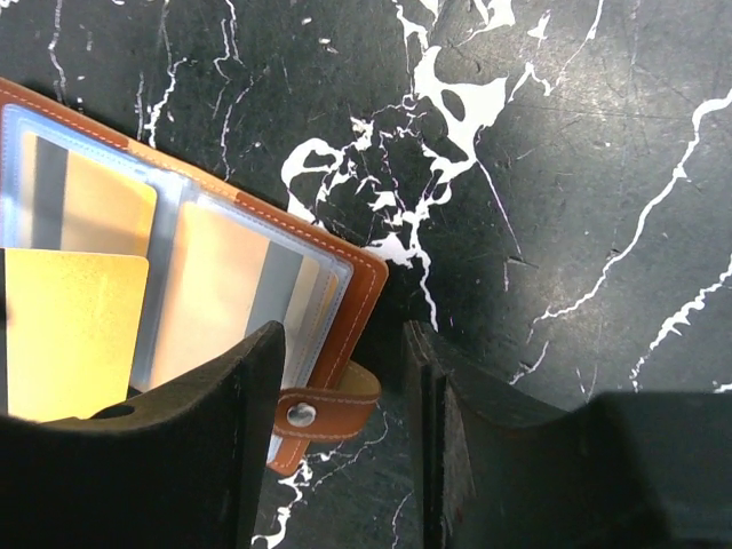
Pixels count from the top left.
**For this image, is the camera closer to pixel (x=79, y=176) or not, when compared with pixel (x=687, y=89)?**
no

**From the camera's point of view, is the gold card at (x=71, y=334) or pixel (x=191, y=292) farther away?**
That would be pixel (x=191, y=292).

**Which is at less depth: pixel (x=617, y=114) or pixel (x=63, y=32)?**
That would be pixel (x=617, y=114).

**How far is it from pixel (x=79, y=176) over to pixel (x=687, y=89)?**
8 inches or so.

